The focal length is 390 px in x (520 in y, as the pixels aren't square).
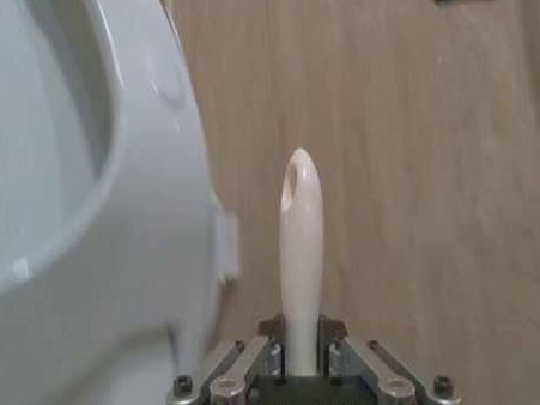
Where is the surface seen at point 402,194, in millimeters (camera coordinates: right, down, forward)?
(202, -9, 579)

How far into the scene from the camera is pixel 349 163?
63.8 cm

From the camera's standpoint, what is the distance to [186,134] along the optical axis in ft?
1.120

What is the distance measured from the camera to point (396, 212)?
58.4 cm

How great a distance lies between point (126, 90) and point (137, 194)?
0.211ft

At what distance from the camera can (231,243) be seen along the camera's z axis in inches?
28.65

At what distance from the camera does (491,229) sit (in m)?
0.502

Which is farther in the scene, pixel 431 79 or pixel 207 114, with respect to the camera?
pixel 207 114

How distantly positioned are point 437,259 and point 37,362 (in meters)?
0.487

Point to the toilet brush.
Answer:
[297, 264]

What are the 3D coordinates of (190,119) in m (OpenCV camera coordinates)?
(-0.071, -0.056, 0.350)

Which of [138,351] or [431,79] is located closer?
[138,351]

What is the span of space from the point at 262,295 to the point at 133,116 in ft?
1.487

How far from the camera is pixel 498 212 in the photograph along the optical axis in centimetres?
49.7

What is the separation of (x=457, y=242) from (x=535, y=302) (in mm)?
107

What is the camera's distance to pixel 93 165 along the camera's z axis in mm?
345

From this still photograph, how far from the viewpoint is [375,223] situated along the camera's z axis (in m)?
0.605
